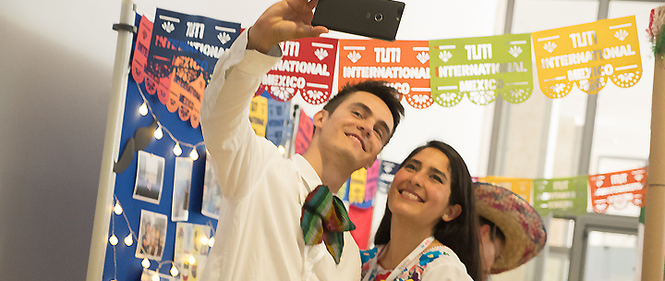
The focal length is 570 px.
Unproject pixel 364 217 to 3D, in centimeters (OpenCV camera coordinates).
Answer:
(23, 55, 405)

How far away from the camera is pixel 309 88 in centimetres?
230

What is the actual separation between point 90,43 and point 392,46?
1169 mm

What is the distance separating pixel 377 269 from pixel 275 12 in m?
1.08

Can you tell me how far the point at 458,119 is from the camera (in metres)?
5.70

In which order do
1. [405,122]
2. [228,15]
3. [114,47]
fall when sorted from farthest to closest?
[405,122] > [228,15] > [114,47]

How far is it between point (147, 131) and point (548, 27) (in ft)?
19.0

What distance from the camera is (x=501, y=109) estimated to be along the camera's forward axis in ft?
22.5

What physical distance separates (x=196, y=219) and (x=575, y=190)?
9.86 feet

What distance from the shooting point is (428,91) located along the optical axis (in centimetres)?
235

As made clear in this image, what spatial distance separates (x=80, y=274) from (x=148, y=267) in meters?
0.33

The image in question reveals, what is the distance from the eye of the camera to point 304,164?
1649 mm

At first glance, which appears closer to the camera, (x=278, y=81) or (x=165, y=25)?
(x=165, y=25)

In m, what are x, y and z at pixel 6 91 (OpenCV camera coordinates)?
(-0.98, -0.14, 1.69)

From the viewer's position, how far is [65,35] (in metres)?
1.92

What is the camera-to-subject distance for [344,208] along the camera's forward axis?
163 cm

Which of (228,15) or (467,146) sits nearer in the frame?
(228,15)

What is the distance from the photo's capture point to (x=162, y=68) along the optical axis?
1.94 m

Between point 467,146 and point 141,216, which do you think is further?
point 467,146

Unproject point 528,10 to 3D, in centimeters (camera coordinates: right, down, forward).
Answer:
(232, -153, 669)

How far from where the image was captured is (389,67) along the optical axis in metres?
2.35

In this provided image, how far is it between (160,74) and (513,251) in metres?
1.67

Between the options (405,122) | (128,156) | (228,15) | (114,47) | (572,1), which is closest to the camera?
(128,156)
